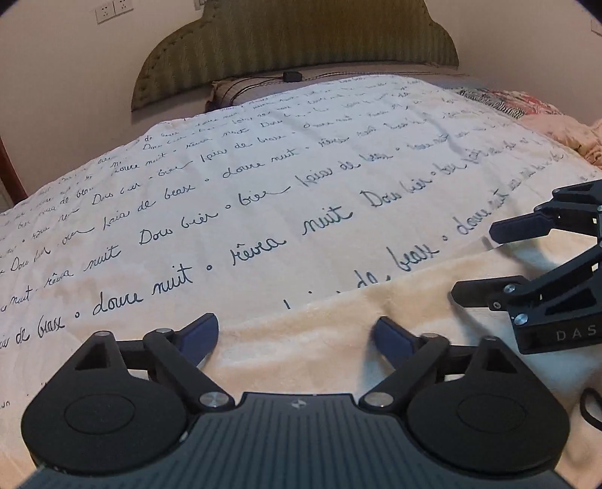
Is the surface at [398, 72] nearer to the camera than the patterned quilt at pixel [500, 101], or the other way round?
Pretty sure it's the patterned quilt at pixel [500, 101].
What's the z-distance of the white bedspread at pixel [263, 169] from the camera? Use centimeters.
About 29.6 centimeters.
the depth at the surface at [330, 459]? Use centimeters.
Looks like 4.1 centimeters.
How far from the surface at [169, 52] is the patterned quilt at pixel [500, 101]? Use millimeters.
Looks like 1309 millimeters.
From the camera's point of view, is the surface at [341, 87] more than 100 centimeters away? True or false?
False
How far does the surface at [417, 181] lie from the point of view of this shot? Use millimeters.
Around 254 millimeters.
